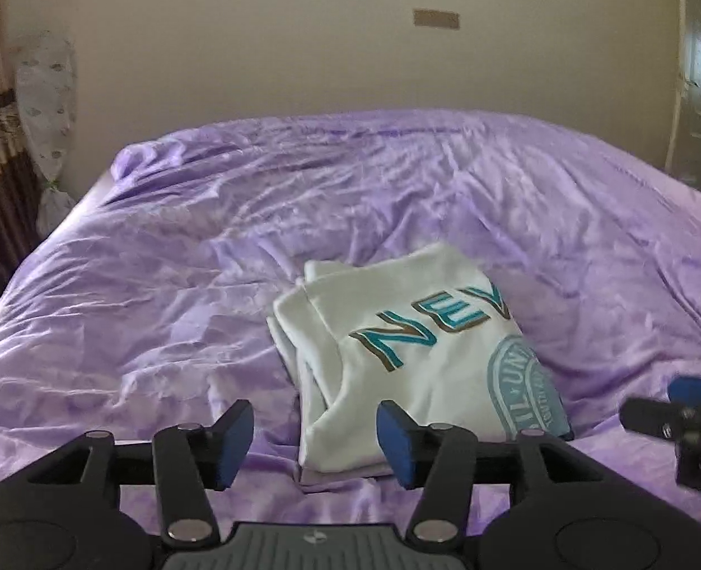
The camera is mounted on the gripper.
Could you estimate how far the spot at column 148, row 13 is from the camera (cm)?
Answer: 151.1 cm or so.
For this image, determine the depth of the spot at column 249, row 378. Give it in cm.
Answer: Approximately 38.0 cm.
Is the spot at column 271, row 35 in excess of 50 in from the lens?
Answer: yes
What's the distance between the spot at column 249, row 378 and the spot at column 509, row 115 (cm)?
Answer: About 129.0 cm.
